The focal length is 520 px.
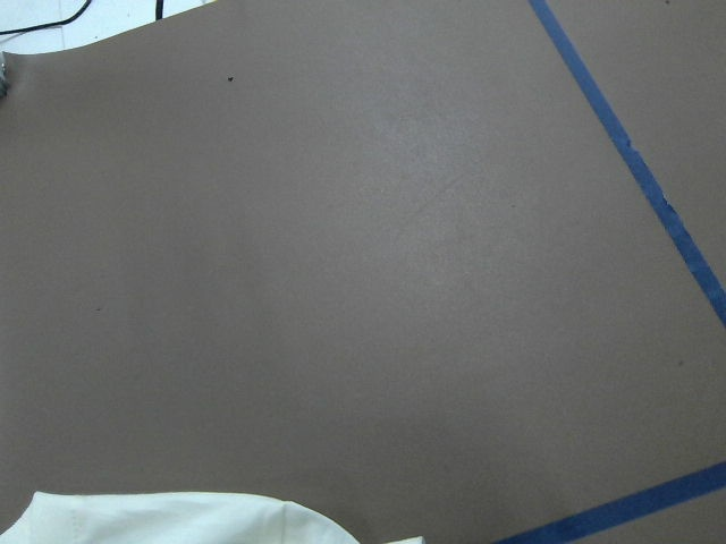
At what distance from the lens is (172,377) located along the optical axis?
289 mm

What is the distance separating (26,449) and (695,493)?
1.108 feet

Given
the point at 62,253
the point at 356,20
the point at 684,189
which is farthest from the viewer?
the point at 356,20

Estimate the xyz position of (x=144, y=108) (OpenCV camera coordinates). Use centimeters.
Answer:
(-15.1, -11.2, 36.1)

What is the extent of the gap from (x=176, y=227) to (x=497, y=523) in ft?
0.794

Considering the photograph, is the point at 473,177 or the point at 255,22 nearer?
the point at 473,177

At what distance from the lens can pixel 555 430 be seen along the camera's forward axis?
256 mm

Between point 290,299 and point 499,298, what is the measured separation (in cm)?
11.5

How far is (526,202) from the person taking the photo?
301 mm

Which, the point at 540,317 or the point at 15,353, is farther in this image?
the point at 15,353

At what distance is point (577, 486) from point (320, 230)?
0.621ft

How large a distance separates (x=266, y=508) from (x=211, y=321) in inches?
4.13

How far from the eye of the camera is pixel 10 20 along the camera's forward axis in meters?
0.566

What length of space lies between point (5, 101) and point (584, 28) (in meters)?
0.407

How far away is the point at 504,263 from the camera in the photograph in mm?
290

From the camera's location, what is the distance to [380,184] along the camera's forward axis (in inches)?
12.50

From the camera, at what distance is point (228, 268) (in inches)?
12.15

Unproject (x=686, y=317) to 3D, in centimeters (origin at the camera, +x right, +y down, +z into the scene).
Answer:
(16.5, 2.4, 26.7)

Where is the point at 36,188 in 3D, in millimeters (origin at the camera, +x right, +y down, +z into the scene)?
(-217, -54, 347)

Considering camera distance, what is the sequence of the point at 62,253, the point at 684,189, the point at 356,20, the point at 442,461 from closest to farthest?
the point at 442,461 → the point at 684,189 → the point at 62,253 → the point at 356,20

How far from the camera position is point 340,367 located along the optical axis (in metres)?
0.280

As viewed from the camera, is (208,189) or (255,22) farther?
(255,22)

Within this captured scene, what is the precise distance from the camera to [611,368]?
0.263 metres
